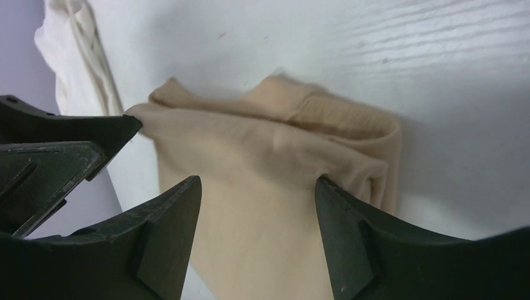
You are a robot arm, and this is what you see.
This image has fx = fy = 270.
what sideways move puts the gripper in line with the tan t-shirt at pixel column 269, row 144? Right 0.3 in.
How far forward must the end effector still travel before its fingertips draw even with the tan t-shirt at pixel column 269, row 144? 1.2 in.
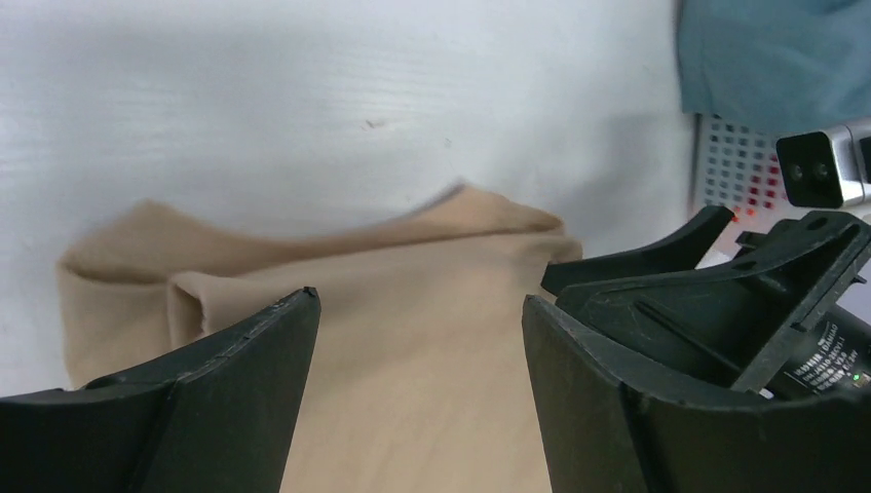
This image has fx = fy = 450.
what sideways move puts the gripper in line with the tan t-shirt at pixel column 360, row 267? Left 1.2 in.
How far forward must the end effector still travel before its fingertips draw even with the tan t-shirt at pixel column 360, row 267? 2.0 in.
